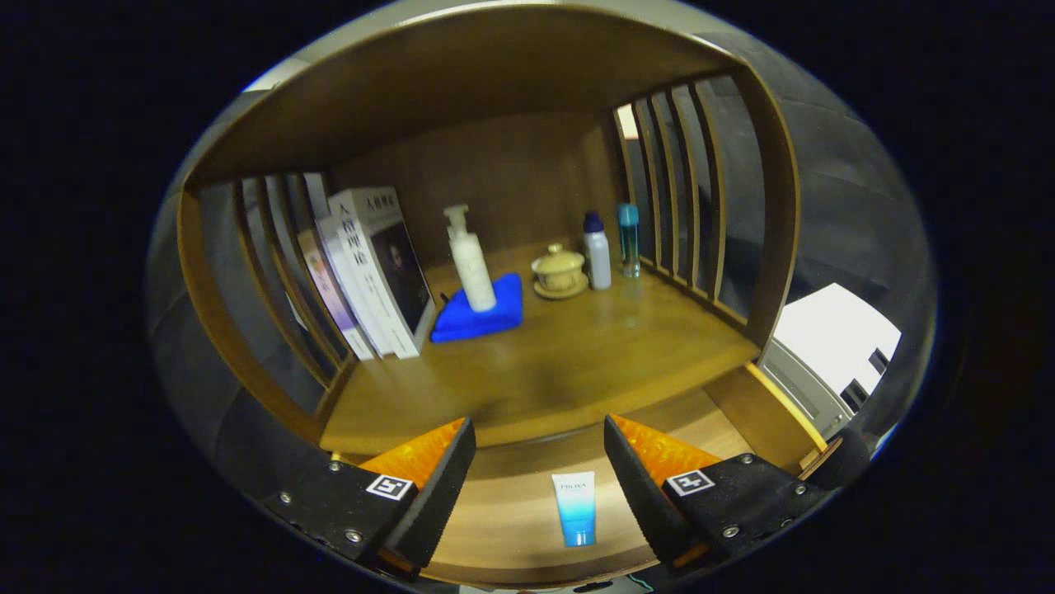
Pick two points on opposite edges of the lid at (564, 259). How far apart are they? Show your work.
Real size ≈ 7.6 cm
Edge pixels: (536, 259), (584, 259)
Apparent size = 584 - 536 = 48 px
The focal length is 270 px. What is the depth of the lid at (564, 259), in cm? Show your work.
Depth = focal length · real size / apparent size = 270 · 7.6 / 48 = 42.8 cm
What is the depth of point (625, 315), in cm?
35.7
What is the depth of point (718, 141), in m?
0.191
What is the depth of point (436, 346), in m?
0.367
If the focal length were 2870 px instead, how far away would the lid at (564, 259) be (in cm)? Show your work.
Depth = focal length · real size / apparent size = 2870 · 7.6 / 48 = 454.4 cm
